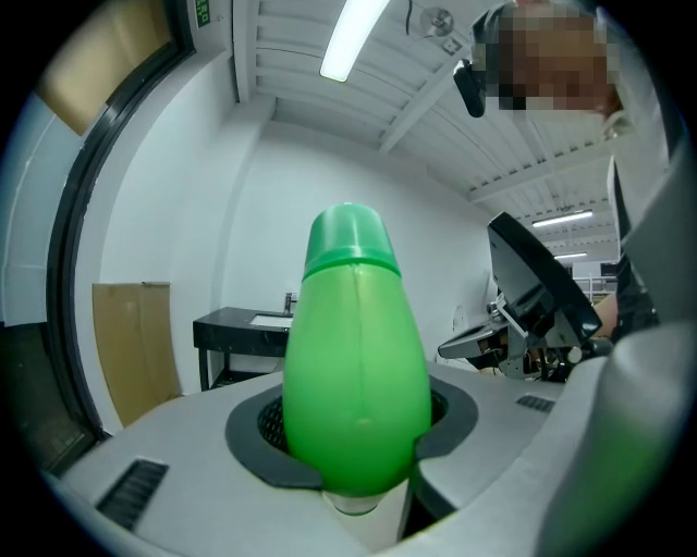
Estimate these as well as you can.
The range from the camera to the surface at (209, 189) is 34.3in.
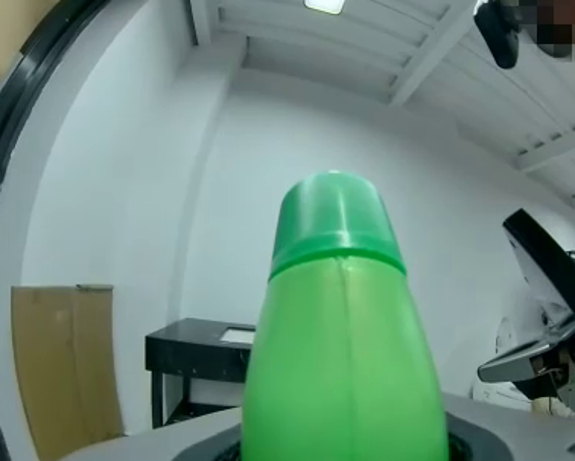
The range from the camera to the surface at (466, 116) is 67.0in.
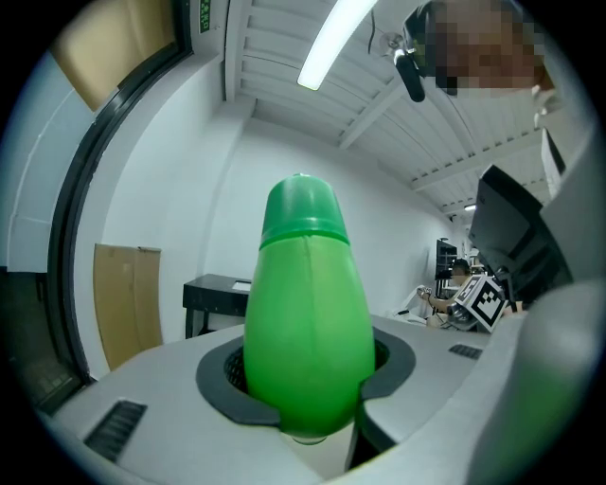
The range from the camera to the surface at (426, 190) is 96.9in.
